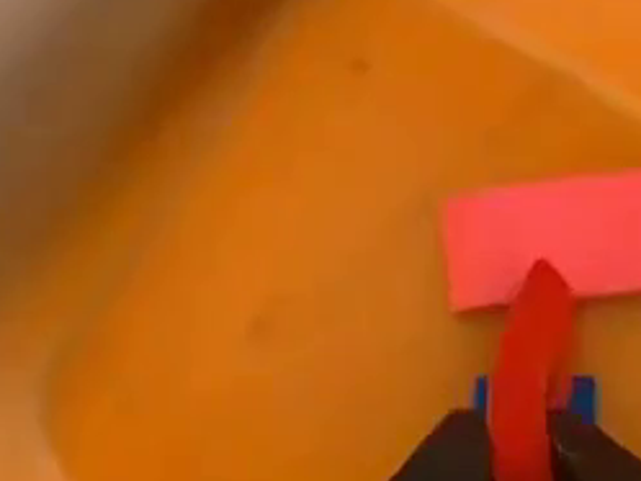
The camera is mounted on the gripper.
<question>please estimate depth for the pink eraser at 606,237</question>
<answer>0.128 metres</answer>
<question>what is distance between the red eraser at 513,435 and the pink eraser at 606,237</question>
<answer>0.045 metres</answer>
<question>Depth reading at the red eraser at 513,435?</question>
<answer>0.097 metres</answer>
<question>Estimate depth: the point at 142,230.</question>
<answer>0.158 metres</answer>
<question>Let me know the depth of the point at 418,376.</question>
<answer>0.139 metres</answer>
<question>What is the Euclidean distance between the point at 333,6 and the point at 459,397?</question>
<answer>0.074 metres</answer>
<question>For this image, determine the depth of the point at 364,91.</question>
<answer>0.151 metres</answer>
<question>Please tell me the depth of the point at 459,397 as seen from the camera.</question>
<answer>0.136 metres</answer>
